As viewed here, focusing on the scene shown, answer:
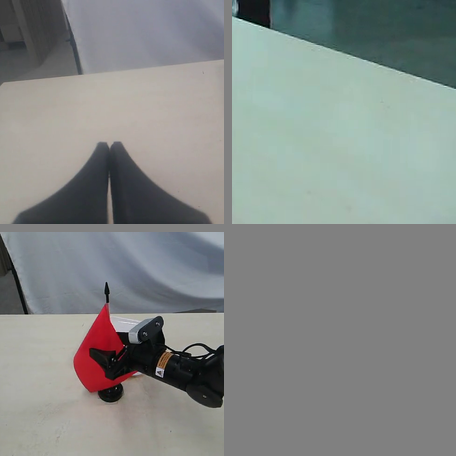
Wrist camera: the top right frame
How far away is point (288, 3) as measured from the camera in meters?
3.862

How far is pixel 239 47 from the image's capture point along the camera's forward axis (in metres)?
0.661

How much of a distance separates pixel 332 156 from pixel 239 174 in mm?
75

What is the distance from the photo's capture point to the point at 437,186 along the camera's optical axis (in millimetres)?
388

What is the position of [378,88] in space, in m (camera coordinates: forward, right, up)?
(0.539, 0.034, 0.024)

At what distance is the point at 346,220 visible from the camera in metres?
0.352

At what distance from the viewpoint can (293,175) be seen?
0.400m

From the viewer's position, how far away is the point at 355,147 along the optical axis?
436mm

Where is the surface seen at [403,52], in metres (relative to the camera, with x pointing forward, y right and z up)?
(2.892, 0.318, 0.316)

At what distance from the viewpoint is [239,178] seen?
0.396 meters

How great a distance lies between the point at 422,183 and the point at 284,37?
36.0 cm

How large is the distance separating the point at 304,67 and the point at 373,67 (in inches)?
3.06

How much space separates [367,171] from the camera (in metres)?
0.405

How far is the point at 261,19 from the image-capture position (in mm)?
2953

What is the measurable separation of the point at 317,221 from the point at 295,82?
23.2 centimetres

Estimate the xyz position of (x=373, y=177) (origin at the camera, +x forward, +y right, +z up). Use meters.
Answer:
(0.396, 0.022, -0.049)
